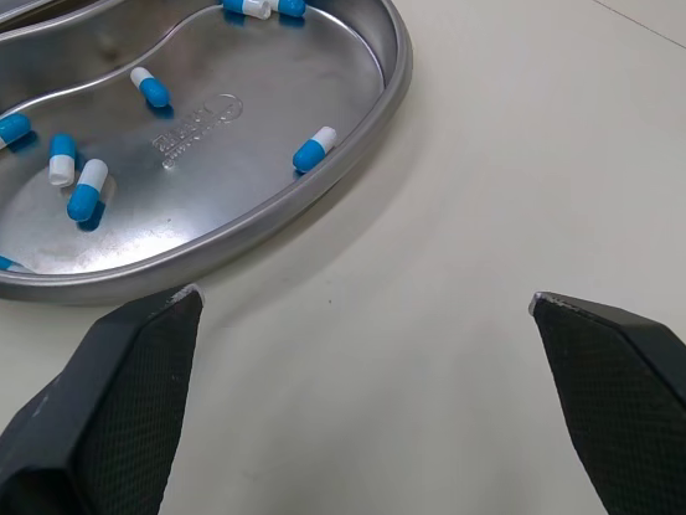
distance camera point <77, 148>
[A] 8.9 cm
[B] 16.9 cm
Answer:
[B]
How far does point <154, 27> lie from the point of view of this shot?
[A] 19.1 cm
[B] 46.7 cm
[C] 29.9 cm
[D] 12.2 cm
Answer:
[A]
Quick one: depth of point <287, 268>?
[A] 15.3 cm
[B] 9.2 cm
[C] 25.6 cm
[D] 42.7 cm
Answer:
[A]
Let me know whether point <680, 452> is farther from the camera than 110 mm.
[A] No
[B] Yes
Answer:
[A]
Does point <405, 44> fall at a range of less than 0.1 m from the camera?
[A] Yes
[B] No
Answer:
[B]
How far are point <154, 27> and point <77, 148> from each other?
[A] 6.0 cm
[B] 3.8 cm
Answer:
[A]
